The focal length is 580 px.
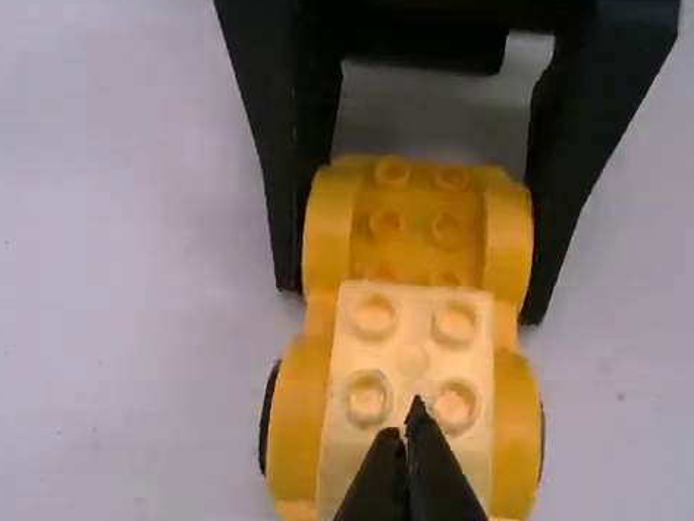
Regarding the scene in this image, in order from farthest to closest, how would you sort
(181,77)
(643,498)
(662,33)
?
1. (181,77)
2. (643,498)
3. (662,33)

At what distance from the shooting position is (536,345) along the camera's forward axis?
15.0 centimetres

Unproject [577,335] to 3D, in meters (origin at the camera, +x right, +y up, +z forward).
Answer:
(0.062, -0.020, 0.150)

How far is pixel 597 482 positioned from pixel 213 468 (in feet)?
0.302

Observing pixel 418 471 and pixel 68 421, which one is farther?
pixel 68 421

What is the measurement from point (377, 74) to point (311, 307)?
0.099 meters

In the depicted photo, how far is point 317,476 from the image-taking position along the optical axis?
0.109 metres

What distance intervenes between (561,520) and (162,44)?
193 mm

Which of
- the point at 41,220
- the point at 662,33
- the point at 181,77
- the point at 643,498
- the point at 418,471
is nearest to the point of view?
the point at 418,471

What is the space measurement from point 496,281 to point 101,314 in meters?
0.105

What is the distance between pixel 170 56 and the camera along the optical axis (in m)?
0.203

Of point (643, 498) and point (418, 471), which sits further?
point (643, 498)

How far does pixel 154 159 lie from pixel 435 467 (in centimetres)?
14.2

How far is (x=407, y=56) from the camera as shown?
170 mm

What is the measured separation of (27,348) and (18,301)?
15mm

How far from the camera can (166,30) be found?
209 millimetres

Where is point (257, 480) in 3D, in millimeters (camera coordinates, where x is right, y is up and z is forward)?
(-21, -52, 139)

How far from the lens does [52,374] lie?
0.504 ft

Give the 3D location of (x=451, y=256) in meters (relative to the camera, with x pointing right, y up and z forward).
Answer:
(0.025, 0.001, 0.136)

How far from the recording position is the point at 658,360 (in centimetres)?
14.6

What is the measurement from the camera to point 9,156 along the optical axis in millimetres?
186

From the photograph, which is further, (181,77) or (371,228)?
(181,77)

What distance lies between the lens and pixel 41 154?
7.32 inches
